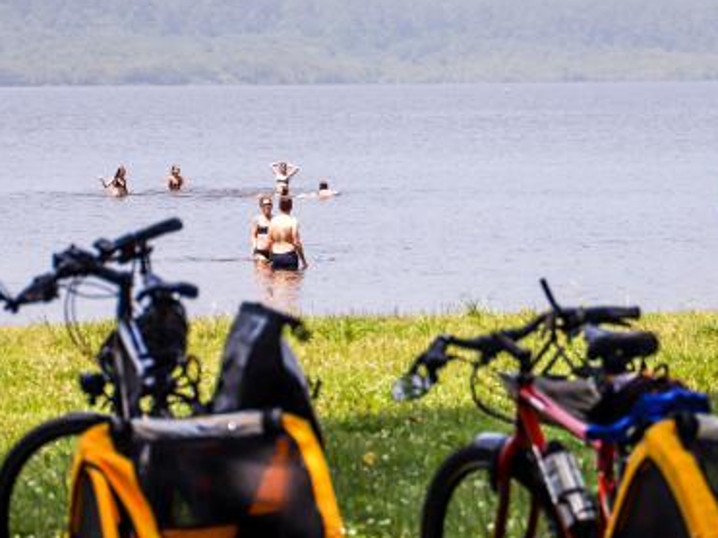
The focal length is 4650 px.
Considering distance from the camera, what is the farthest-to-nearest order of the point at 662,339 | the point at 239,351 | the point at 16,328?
the point at 16,328, the point at 662,339, the point at 239,351

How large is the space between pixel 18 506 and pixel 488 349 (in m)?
3.07

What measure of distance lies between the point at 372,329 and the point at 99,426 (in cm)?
2689

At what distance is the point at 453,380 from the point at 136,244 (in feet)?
52.7

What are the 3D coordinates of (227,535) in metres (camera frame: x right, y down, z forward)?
(-0.34, 0.69, 12.06)

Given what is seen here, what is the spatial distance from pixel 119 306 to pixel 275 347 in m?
2.09

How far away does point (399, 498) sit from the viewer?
2168 cm

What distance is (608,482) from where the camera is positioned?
1360cm

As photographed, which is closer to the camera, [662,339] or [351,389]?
[351,389]

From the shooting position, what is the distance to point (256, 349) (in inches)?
516

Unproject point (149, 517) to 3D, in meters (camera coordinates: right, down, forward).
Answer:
(-0.52, 0.62, 11.57)

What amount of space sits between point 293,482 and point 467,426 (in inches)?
560

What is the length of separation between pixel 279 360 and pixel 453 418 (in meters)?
13.8

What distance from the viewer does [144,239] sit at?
15.1 meters

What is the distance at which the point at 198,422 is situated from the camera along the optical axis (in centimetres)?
1201

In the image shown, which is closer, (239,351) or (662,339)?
(239,351)

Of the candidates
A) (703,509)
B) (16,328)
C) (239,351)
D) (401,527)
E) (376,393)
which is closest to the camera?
(703,509)

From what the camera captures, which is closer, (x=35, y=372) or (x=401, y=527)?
(x=401, y=527)

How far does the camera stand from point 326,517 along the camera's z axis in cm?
1188

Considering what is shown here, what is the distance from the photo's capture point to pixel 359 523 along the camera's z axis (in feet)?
68.1

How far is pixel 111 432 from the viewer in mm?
12024

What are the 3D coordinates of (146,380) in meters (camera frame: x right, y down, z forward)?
(-0.66, 0.35, 14.47)

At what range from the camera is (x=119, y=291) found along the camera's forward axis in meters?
15.3
